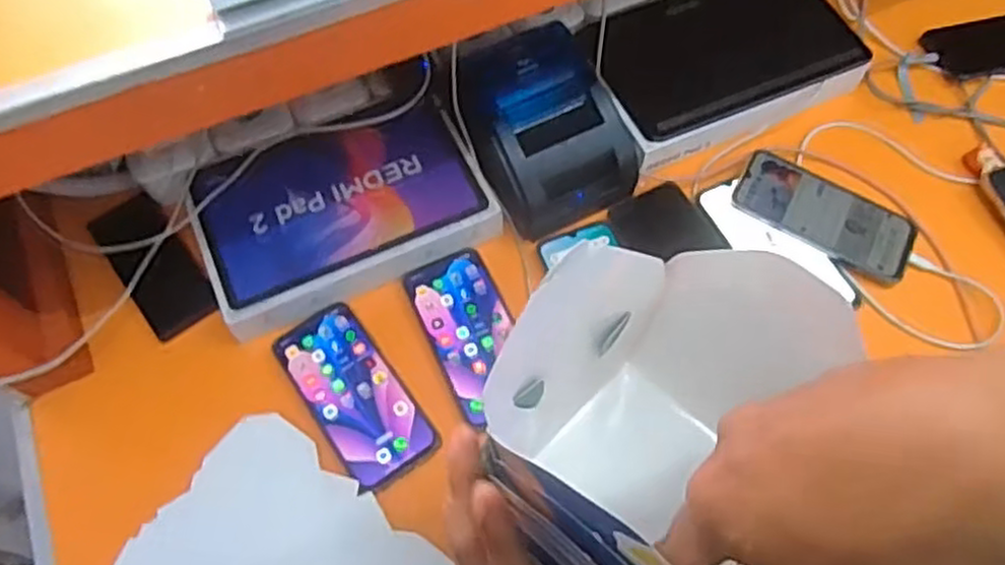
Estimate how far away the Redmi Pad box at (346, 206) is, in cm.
71.1
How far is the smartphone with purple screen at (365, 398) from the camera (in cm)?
64.6
